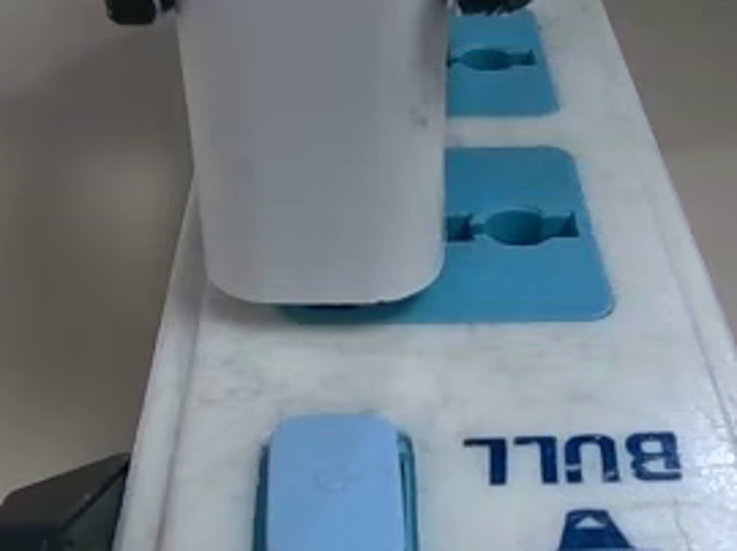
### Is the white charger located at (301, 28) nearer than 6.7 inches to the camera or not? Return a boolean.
True

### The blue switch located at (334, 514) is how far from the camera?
3.2 inches

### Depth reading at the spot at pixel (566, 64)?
5.9 inches

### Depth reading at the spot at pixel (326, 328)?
4.1 inches

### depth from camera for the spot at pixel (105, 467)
3.7 inches

